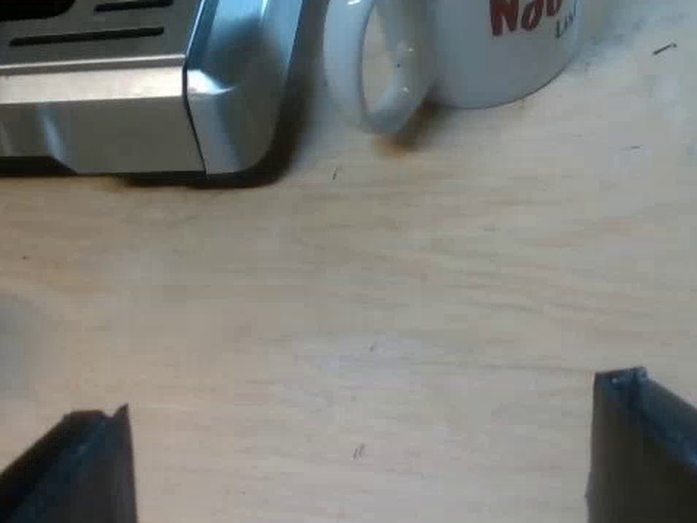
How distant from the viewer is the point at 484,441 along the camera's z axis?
0.954ft

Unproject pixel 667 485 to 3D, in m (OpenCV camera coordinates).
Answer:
(0.033, 0.023, 0.093)

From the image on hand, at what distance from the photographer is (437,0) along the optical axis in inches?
12.51

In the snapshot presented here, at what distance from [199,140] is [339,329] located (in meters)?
0.092

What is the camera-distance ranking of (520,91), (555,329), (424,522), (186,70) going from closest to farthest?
(424,522), (555,329), (186,70), (520,91)

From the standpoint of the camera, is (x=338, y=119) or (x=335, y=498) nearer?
(x=335, y=498)

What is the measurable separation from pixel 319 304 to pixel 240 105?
0.081 m

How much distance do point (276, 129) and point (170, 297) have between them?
0.290 ft

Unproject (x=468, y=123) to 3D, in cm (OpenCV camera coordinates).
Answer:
(4.9, -5.6, 36.4)

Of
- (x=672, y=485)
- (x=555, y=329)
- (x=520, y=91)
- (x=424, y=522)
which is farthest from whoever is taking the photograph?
(x=520, y=91)

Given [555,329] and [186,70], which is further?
[186,70]

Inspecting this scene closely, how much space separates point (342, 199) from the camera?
35.6 centimetres

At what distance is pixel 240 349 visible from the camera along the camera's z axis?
0.328 m

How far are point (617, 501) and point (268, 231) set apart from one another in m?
0.260

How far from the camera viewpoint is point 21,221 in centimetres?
38.5

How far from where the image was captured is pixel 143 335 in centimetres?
34.1

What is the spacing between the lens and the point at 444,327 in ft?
1.036

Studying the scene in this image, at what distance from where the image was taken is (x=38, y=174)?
398 mm

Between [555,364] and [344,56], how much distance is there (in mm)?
127

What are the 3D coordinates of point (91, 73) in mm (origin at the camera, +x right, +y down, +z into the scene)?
(-98, -72, 341)

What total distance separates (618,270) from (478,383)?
0.211ft

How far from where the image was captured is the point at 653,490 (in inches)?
3.77
